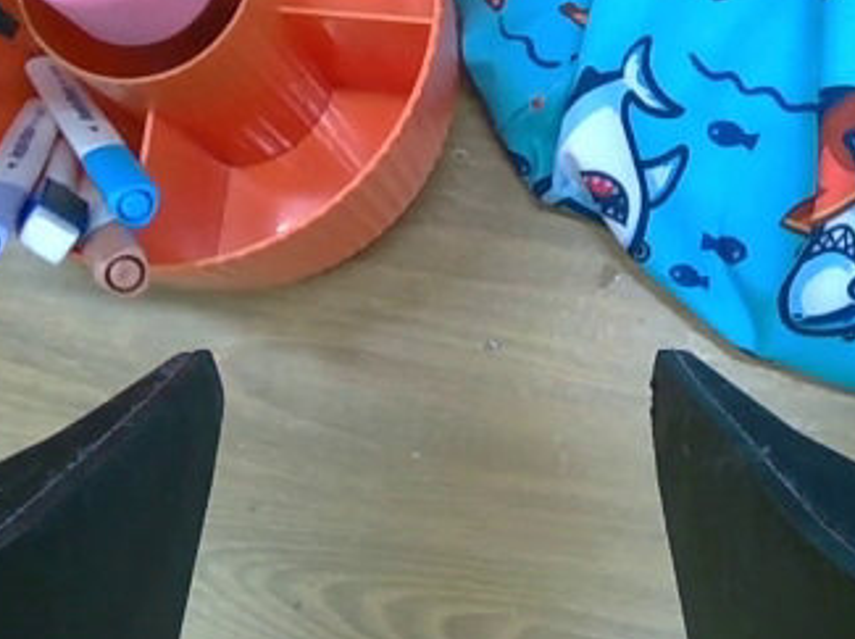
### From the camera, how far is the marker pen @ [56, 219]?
24.9 cm

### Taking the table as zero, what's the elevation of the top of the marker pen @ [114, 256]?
12.9 cm

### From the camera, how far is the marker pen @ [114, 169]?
26.3 cm

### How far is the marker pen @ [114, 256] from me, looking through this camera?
23.6 cm

